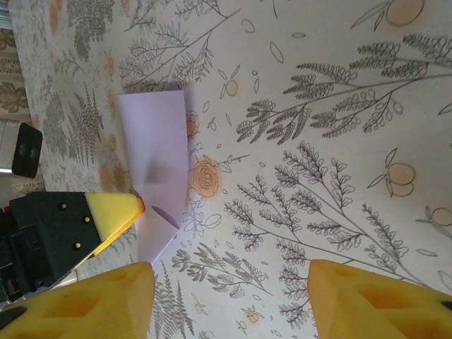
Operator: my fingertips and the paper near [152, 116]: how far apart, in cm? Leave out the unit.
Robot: 16.8
